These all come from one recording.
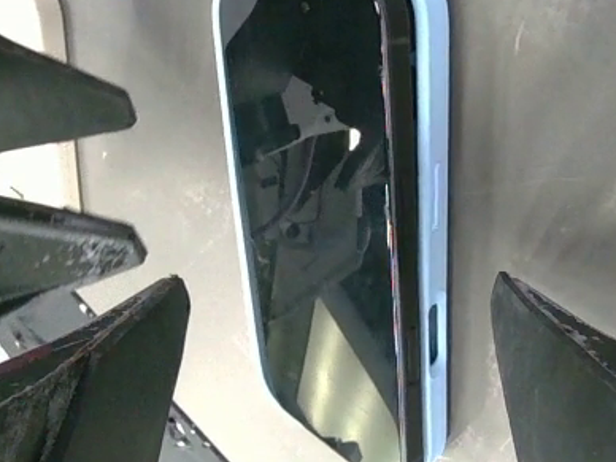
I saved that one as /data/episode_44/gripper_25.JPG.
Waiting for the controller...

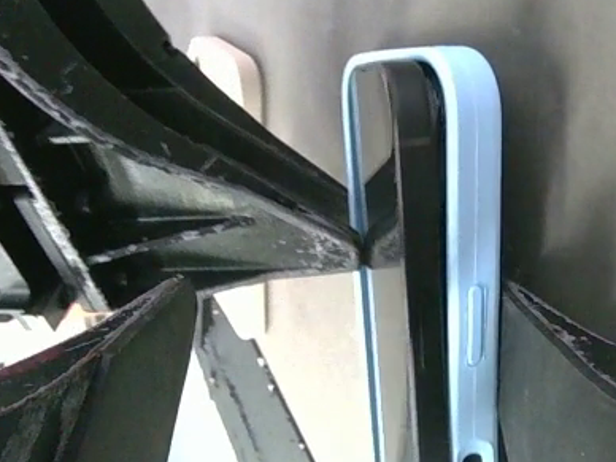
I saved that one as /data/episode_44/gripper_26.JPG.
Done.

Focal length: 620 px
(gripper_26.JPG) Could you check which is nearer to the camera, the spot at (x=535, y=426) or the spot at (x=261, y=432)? The spot at (x=535, y=426)
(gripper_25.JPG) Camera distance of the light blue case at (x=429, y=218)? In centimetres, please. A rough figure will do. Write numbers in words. Fifteen centimetres
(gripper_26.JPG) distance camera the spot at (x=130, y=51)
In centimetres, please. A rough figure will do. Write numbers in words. Eighteen centimetres
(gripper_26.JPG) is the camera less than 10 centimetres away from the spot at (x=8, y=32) No
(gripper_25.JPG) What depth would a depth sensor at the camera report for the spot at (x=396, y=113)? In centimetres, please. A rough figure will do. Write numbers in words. Fourteen centimetres
